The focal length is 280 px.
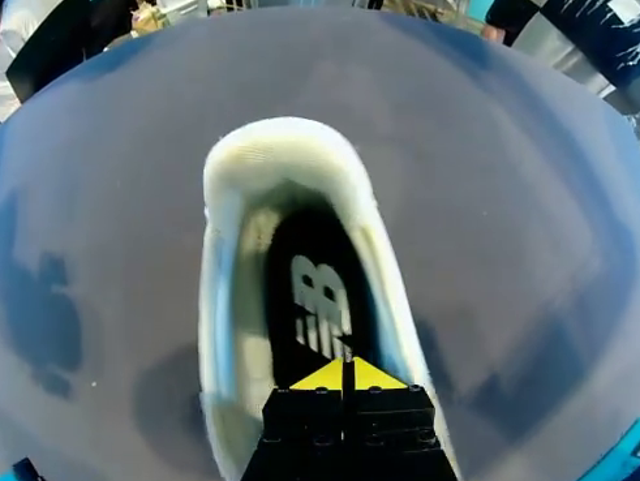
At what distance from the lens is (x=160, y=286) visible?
0.554ft

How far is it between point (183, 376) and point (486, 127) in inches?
13.03

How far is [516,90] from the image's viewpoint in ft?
0.78

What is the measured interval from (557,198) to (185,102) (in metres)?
0.37

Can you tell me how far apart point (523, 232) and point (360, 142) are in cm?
16.0

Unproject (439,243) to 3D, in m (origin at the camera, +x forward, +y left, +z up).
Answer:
(0.185, -0.086, -0.001)

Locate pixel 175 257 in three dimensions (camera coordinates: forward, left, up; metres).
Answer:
(0.174, 0.102, -0.011)

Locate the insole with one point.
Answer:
(313, 288)

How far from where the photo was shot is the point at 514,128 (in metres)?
0.22

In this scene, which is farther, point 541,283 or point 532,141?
point 532,141

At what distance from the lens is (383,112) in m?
0.21

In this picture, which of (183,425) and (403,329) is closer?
(403,329)

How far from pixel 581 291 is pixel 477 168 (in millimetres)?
176

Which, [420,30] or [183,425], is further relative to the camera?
[420,30]

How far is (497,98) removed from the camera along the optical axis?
22.7 cm

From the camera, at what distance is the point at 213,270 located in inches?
3.54

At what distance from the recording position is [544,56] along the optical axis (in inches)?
20.38

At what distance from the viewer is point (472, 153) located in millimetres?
206
